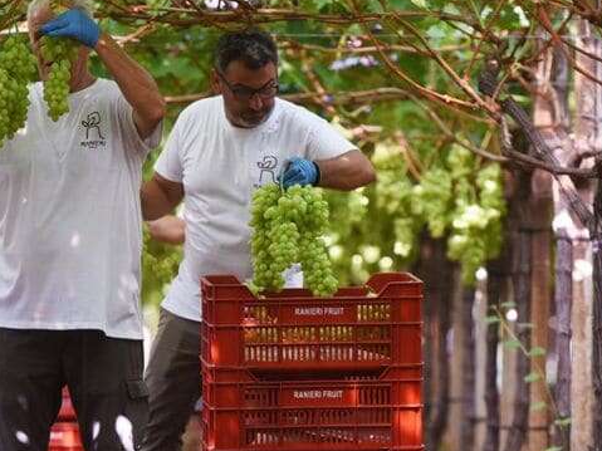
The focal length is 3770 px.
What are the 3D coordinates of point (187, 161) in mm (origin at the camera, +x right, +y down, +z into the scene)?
(-425, -241, 14152)

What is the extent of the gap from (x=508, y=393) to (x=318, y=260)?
14097 millimetres

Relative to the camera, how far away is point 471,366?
89.6 ft

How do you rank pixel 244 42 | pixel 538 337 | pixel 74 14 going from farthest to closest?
pixel 538 337, pixel 244 42, pixel 74 14

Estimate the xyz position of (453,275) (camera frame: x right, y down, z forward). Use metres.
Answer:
(1.31, 0.43, 32.39)

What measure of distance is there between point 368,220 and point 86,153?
13.1 meters

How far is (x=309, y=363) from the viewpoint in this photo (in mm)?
11479

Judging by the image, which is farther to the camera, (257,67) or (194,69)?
(194,69)

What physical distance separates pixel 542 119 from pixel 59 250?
22.9ft

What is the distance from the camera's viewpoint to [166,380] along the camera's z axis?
550 inches

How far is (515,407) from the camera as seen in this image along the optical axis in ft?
70.1

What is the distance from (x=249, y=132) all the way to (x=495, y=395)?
8962 mm

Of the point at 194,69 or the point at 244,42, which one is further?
the point at 194,69

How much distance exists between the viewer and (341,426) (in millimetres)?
11559

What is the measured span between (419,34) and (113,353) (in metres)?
2.60

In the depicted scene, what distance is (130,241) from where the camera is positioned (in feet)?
39.4

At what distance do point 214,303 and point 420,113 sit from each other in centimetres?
1238

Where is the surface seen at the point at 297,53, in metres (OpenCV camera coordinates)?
(-0.02, -0.97, 21.26)

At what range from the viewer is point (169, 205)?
14.7m

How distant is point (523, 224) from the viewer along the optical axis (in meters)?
21.0

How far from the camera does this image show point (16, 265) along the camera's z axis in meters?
11.9

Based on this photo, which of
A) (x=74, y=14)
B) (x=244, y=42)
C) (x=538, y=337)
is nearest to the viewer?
(x=74, y=14)

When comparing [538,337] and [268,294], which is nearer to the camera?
[268,294]
